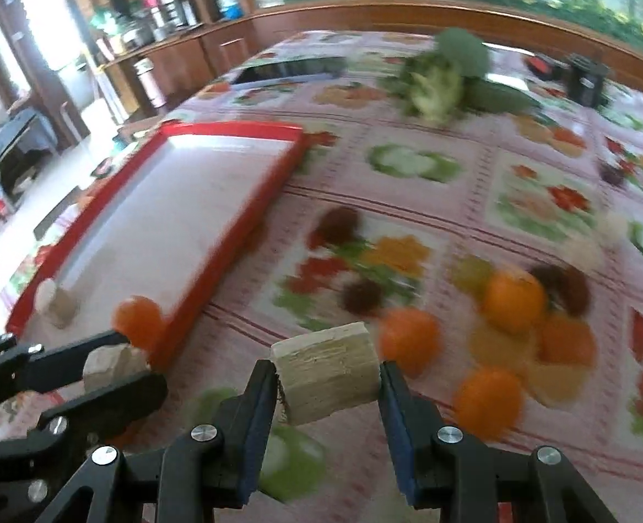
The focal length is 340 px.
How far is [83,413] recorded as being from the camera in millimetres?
87

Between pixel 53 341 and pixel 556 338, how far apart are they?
1.270ft

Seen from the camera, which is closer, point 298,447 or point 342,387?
point 342,387

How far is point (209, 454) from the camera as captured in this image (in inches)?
2.70

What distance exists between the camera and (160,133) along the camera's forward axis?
35.8 centimetres

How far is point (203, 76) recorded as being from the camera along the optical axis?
1.342m

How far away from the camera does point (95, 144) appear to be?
254.6cm

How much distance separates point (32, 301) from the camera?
24.5 cm

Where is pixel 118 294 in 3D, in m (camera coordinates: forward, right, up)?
(0.244, -0.168, -0.025)

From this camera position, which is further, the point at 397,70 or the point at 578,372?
the point at 397,70

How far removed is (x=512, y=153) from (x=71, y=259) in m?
0.447

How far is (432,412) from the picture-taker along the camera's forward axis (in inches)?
3.37

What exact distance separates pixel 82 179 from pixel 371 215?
2.789 meters

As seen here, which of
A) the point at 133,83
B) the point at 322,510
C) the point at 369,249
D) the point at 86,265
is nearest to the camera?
the point at 322,510

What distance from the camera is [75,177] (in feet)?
7.293

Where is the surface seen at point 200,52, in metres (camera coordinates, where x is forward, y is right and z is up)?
(1.227, -0.532, 0.931)

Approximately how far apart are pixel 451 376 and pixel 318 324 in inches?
3.31

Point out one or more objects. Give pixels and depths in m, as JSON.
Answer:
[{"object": "block", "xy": [326, 375], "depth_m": 0.109}]
